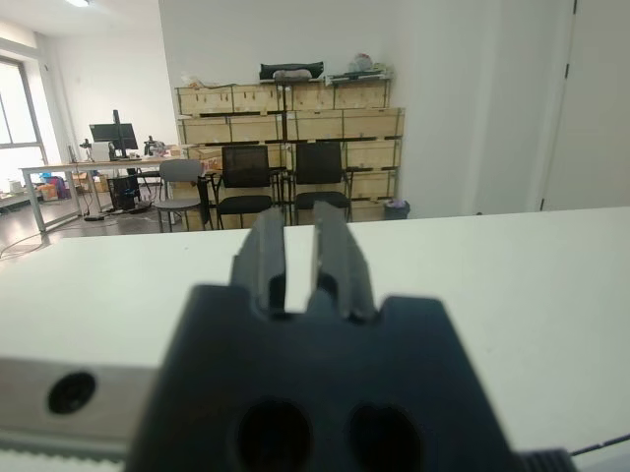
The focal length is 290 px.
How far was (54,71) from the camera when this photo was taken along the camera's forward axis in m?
4.368

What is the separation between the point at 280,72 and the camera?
8.780 ft

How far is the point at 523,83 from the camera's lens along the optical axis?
2.031m

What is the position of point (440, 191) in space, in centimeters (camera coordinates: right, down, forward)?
(128.8, -41.7, 262.2)

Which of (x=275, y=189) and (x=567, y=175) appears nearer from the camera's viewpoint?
(x=567, y=175)

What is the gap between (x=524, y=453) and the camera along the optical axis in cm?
18.0

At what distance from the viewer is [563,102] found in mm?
1943

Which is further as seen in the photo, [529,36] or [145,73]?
[145,73]

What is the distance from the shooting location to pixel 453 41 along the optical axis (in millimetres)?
2205

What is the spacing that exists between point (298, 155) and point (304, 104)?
1.887 feet

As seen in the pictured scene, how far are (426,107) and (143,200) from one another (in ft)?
12.671

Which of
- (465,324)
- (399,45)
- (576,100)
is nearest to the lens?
(465,324)

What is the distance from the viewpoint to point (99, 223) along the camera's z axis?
11.925ft

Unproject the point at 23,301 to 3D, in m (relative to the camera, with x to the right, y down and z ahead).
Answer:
(-0.376, 0.088, 0.390)

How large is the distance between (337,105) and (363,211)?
1074 millimetres

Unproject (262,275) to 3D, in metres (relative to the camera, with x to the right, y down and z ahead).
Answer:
(-0.009, 0.010, 0.076)

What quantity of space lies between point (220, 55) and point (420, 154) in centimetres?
213.4

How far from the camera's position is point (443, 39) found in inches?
88.05

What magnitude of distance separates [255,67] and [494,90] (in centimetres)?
208.4

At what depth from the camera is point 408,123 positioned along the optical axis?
2643 millimetres

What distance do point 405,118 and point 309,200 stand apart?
1205 millimetres

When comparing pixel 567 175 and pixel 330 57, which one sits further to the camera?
pixel 330 57

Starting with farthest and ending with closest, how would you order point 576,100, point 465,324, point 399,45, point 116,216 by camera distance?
point 116,216
point 399,45
point 576,100
point 465,324
